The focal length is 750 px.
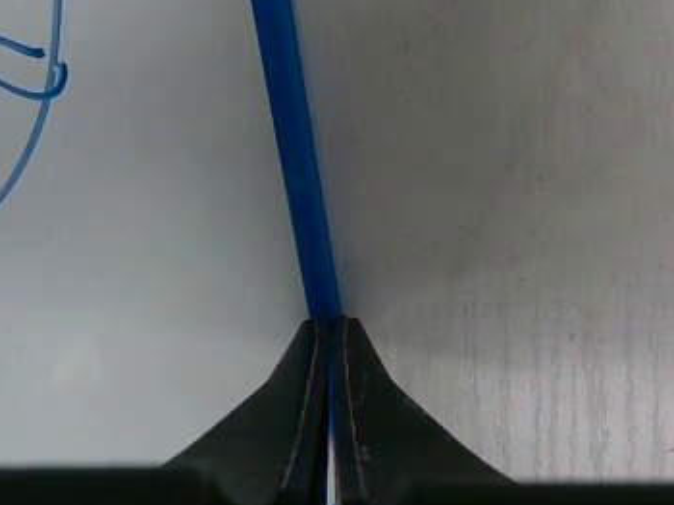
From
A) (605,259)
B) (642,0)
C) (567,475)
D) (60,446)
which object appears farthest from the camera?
(60,446)

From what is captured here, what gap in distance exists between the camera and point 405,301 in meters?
0.147

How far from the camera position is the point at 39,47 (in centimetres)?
14.1

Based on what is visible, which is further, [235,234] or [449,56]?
[235,234]

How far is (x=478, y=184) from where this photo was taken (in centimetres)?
13.2

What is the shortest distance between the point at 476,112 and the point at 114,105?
0.222ft

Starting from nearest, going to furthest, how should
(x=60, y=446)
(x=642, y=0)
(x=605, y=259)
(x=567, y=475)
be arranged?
(x=642, y=0), (x=605, y=259), (x=567, y=475), (x=60, y=446)

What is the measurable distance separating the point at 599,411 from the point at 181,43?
105 millimetres

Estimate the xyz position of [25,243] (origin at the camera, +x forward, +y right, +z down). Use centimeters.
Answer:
(16.5, -6.8, -0.2)

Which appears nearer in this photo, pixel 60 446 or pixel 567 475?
pixel 567 475

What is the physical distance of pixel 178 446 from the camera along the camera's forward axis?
0.182 m

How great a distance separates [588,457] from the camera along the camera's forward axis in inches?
6.01

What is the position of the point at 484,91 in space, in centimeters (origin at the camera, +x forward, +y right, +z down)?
(12.4, 2.4, -2.7)

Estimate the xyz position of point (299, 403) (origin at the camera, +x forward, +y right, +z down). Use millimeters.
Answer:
(99, -5, 20)

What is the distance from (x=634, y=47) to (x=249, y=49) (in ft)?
0.206

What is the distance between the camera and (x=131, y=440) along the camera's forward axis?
0.186 metres

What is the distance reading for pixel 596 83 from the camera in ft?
0.390

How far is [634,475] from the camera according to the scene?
15.2cm

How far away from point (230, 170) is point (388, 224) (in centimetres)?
3.2

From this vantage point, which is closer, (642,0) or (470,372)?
(642,0)

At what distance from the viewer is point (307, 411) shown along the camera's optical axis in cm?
9.7

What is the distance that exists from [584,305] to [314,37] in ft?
0.223
